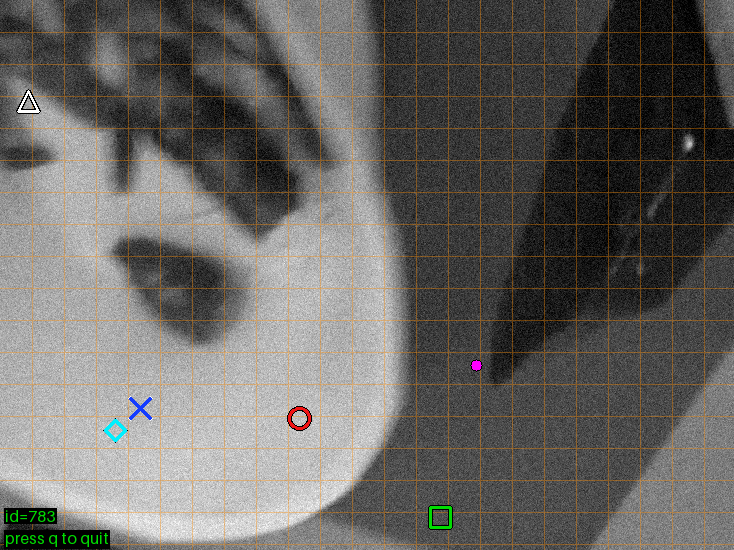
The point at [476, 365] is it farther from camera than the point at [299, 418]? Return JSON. {"estimate": true}
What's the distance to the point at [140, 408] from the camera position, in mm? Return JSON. {"estimate_mm": 277}
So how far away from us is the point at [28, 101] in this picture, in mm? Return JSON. {"estimate_mm": 253}
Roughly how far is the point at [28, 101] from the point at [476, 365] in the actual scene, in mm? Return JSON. {"estimate_mm": 224}
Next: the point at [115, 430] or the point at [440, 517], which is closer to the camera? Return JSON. {"estimate": "point at [115, 430]"}
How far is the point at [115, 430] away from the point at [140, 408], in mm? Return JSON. {"estimate_mm": 13}
